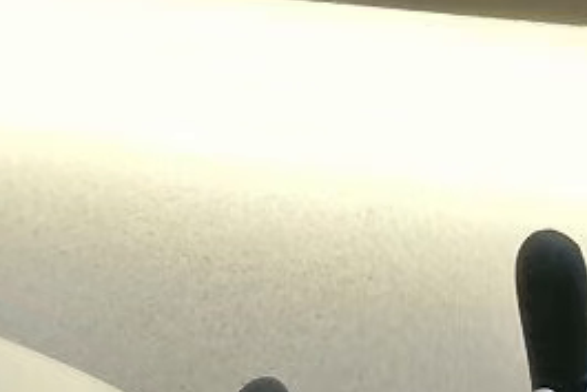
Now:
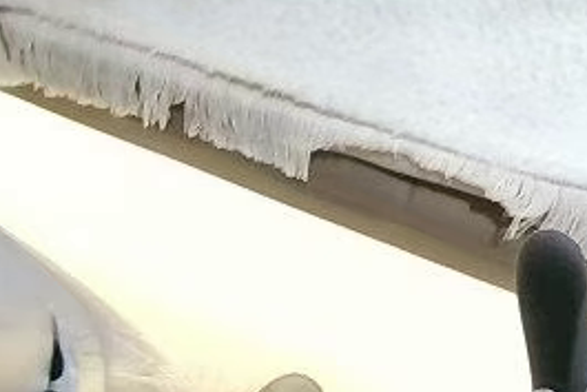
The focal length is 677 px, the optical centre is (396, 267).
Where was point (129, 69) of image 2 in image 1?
out of view
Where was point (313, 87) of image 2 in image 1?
out of view
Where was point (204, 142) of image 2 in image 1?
out of view
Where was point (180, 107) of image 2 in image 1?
out of view
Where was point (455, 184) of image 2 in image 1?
out of view
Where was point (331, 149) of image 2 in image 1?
out of view
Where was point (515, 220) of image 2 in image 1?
out of view
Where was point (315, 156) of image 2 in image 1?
out of view
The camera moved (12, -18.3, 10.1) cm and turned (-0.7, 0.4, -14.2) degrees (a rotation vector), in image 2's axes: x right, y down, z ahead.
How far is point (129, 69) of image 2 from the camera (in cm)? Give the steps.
Same point in image 1: out of view, so can't triangulate
Estimated depth: about 39.3 cm
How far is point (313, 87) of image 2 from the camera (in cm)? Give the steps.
Same point in image 1: out of view, so can't triangulate
Estimated depth: about 36.4 cm
